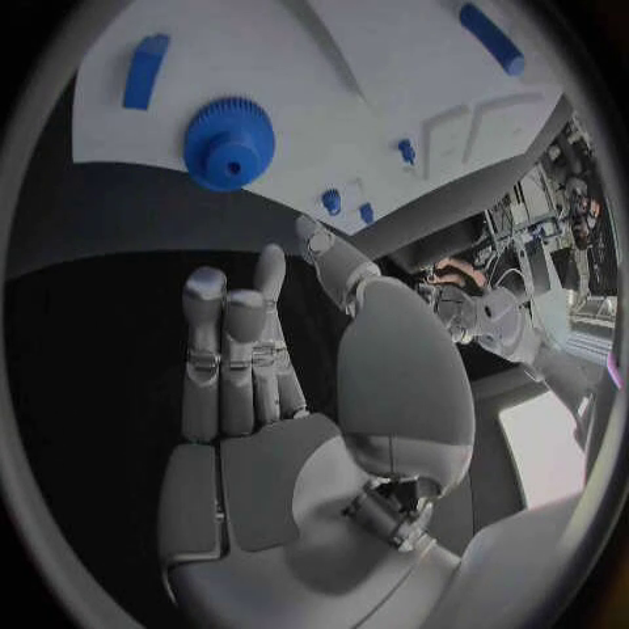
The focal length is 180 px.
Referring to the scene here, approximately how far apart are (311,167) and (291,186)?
28 mm

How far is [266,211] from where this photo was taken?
20.3 cm

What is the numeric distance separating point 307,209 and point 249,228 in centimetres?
8.1

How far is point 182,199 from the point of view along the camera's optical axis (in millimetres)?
126

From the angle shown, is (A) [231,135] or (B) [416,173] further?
(B) [416,173]

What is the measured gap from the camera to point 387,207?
0.893 ft

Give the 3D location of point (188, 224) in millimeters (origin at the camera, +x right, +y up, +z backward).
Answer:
(-133, 78, -158)

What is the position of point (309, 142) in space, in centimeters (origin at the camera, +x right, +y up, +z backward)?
(0.1, 11.1, -11.7)

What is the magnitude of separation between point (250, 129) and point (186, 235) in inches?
5.76

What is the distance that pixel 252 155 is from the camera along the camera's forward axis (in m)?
0.089

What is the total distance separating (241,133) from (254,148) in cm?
1.2

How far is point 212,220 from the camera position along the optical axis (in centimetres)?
17.5

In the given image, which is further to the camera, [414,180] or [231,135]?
[414,180]

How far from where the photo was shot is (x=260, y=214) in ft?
0.664

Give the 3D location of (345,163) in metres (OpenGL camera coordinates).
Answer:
(0.036, 0.121, -0.151)

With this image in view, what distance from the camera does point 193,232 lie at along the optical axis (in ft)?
0.572

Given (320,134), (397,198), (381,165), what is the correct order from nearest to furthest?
1. (320,134)
2. (381,165)
3. (397,198)

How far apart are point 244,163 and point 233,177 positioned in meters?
0.012

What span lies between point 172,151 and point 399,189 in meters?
0.275

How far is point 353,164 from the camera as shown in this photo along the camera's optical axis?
15.4 cm

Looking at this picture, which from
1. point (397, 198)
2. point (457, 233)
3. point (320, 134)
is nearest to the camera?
point (320, 134)

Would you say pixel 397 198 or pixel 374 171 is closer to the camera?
pixel 374 171

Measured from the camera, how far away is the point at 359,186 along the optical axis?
195mm
